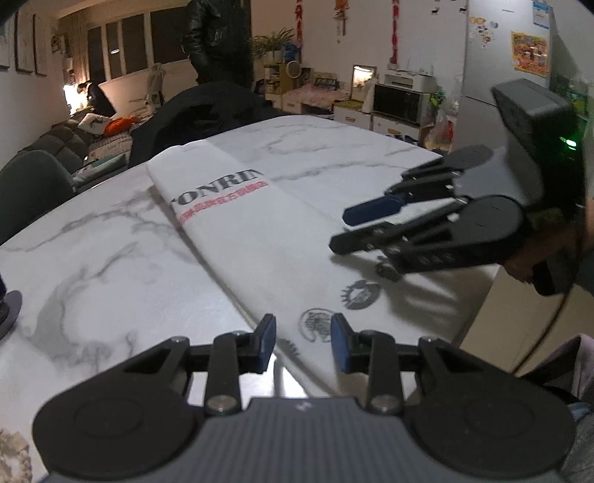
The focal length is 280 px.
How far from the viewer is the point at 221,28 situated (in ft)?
3.127

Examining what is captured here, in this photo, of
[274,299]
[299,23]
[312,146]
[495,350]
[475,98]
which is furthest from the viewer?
[299,23]

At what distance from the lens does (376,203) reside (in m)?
0.229

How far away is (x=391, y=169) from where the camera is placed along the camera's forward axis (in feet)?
1.351

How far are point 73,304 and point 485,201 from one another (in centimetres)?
37.1

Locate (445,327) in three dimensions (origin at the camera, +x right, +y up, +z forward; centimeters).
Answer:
(11.2, -5.6, 19.4)

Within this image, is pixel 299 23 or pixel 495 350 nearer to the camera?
pixel 495 350

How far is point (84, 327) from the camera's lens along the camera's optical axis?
0.192 m

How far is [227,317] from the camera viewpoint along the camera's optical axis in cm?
21.1

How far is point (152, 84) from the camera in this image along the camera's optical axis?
2876 mm

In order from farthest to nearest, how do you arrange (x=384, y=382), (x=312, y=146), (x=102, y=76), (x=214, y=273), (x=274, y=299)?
(x=102, y=76), (x=312, y=146), (x=214, y=273), (x=274, y=299), (x=384, y=382)

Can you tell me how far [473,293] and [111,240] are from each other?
0.410 metres

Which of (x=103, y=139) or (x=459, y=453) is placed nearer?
(x=459, y=453)

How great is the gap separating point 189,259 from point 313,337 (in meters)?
0.153

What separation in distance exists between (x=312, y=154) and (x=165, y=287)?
13.03 inches

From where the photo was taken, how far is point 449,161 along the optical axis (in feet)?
0.660

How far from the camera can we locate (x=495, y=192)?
5.64 inches

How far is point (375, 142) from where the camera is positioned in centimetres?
51.0

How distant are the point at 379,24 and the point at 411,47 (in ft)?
1.399

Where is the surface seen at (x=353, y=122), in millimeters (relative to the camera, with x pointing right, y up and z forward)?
(467, 1284, 2378)

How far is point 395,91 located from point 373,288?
223.4cm

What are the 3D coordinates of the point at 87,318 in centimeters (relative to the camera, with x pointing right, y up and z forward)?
(-20.7, -5.9, 19.9)

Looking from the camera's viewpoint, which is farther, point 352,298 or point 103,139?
point 103,139
